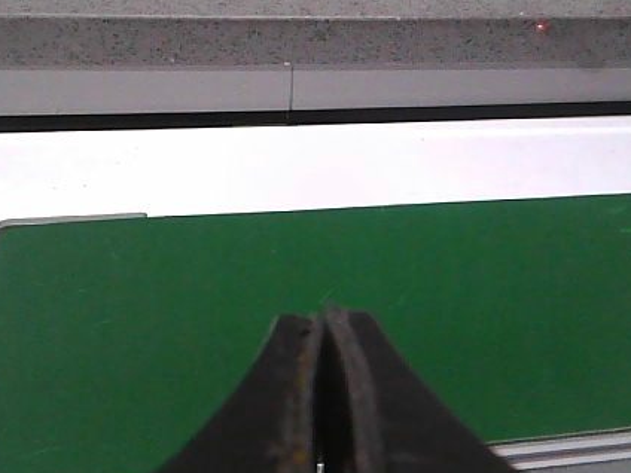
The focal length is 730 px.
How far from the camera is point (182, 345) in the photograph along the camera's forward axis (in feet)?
1.109

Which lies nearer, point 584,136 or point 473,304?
point 473,304

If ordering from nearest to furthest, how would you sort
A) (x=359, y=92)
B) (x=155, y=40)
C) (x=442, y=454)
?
(x=442, y=454) < (x=155, y=40) < (x=359, y=92)

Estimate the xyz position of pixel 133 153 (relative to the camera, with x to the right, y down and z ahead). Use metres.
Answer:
(-0.137, -0.062, 0.548)

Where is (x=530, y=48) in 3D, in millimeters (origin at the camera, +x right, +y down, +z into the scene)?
(167, -147, 562)

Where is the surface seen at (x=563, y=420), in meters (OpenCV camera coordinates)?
(0.107, 0.079, 0.321)

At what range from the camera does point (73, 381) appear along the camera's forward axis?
32.2 cm

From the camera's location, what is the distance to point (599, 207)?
0.425m

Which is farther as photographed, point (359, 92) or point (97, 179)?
point (359, 92)

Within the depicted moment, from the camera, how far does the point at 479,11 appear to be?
54.7cm

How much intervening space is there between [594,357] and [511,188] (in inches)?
8.60

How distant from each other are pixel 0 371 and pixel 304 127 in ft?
1.075

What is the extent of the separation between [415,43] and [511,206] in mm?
184

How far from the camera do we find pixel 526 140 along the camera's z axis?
0.589 meters

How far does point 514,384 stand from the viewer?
333 mm

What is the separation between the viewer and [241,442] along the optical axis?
0.077 meters

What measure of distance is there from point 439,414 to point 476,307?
0.289 m

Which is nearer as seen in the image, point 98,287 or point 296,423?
point 296,423

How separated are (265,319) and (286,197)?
7.19 inches

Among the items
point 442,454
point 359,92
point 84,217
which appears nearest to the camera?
point 442,454

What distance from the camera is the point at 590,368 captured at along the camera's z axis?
34.1cm

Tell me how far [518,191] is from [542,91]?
0.116 metres

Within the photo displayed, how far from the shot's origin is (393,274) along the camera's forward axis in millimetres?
377
